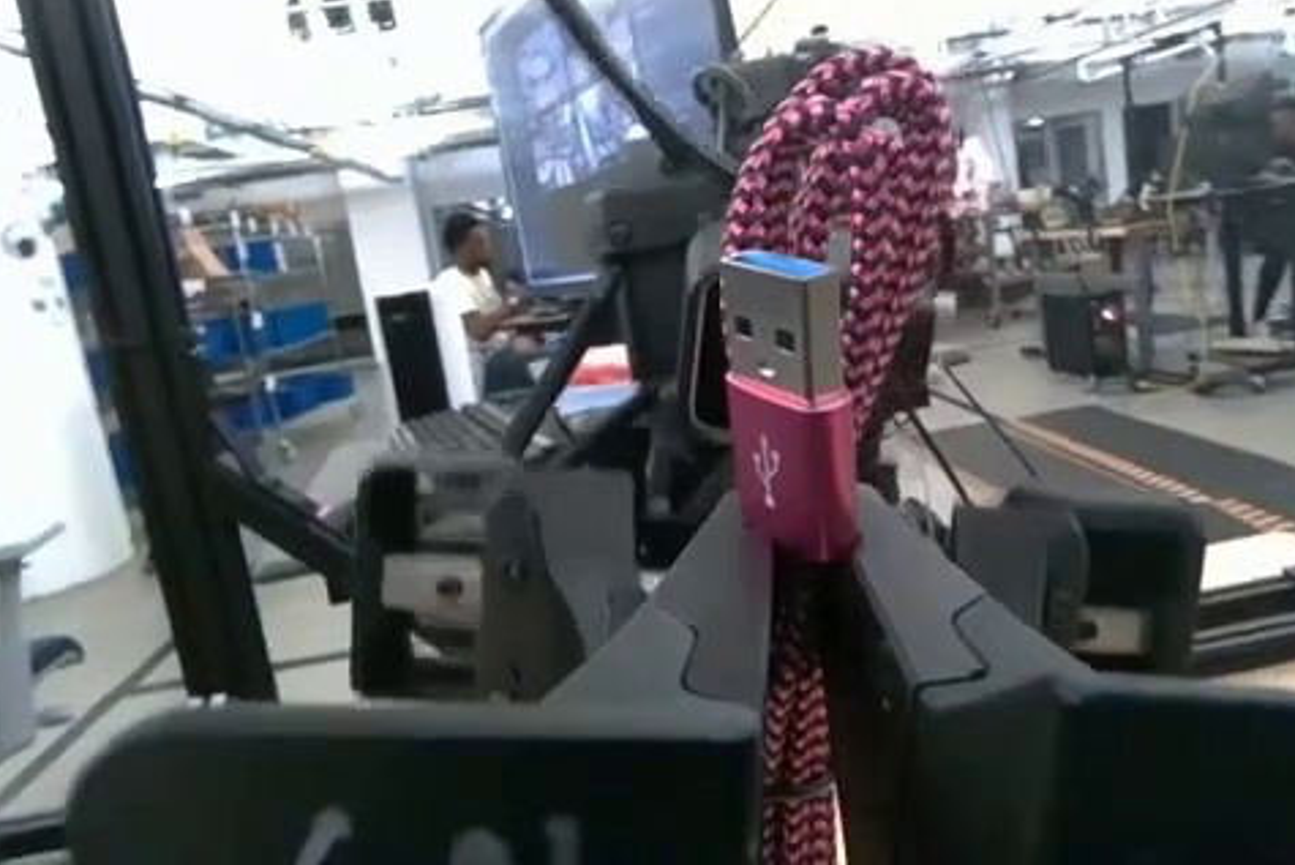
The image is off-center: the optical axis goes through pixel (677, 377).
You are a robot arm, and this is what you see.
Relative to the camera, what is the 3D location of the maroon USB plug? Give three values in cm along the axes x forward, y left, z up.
(8.9, -0.9, 0.9)
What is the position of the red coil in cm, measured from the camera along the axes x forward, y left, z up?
(9.8, -1.8, 2.4)
